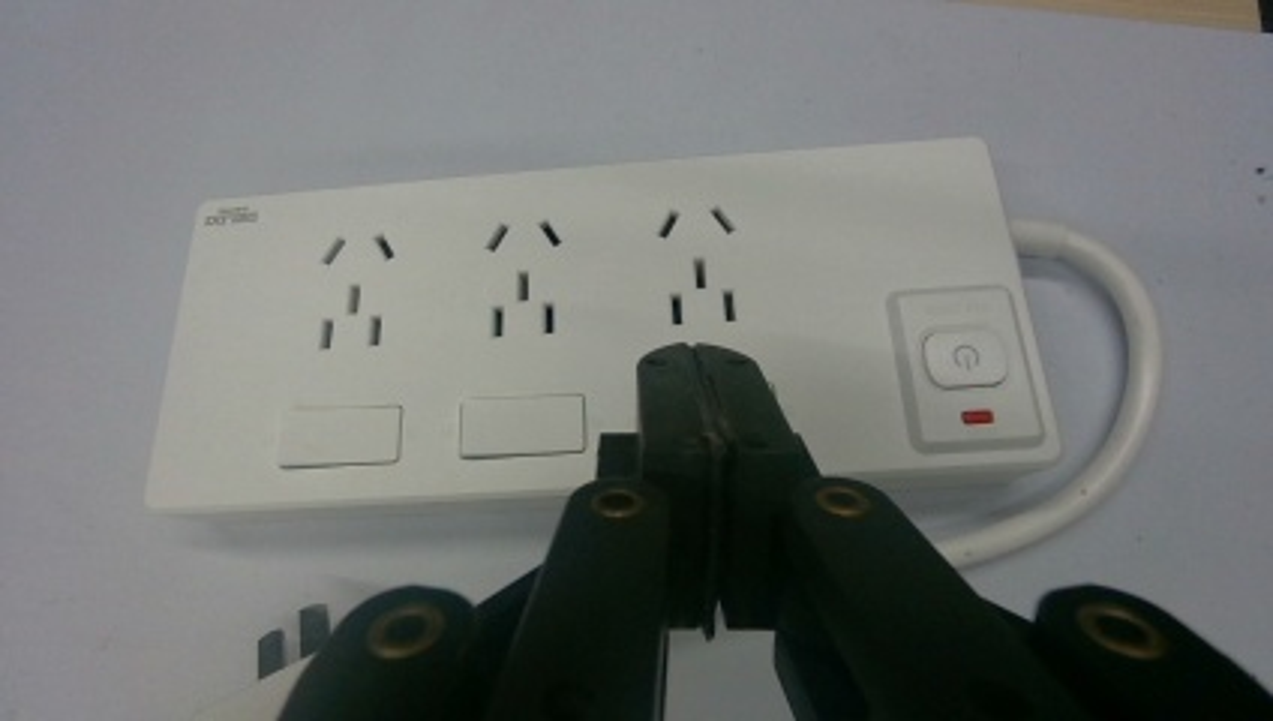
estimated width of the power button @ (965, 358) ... 1.3 cm
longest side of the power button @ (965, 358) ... 1.8 cm
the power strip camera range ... 16.3 cm
